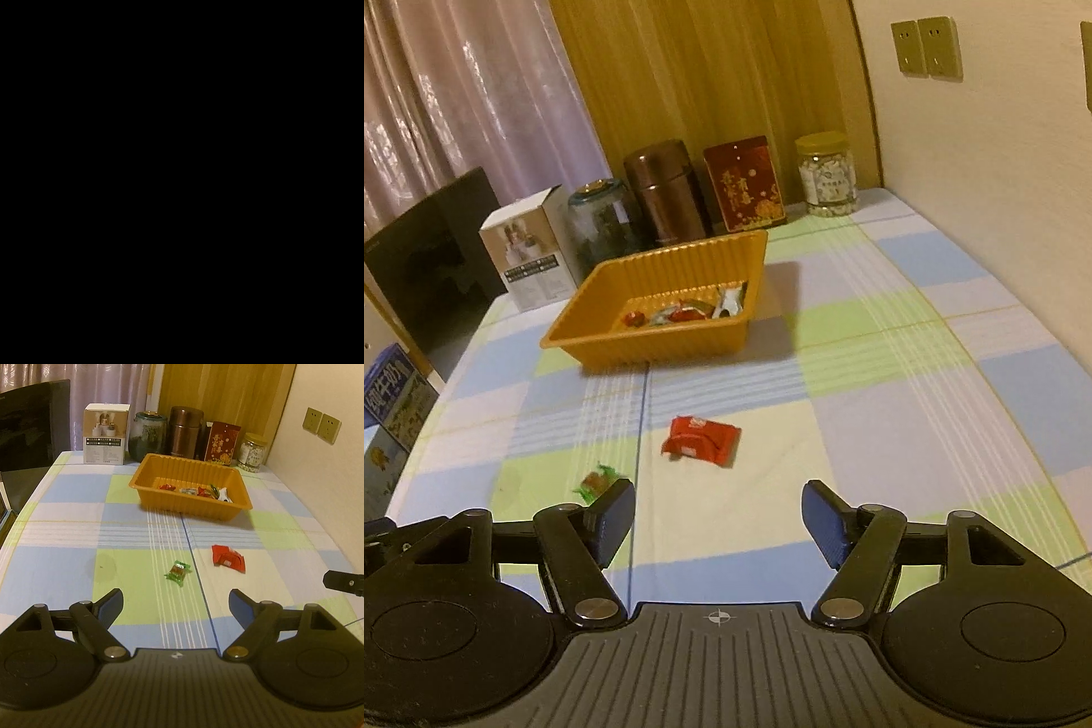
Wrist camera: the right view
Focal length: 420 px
Between the orange tray located at 584,291 and the red packet located at 699,440, the one that lies farther from the camera is the orange tray.
For the red packet located at 699,440, the width is 37 mm.
The longest side of the red packet located at 699,440 is approximately 62 mm.
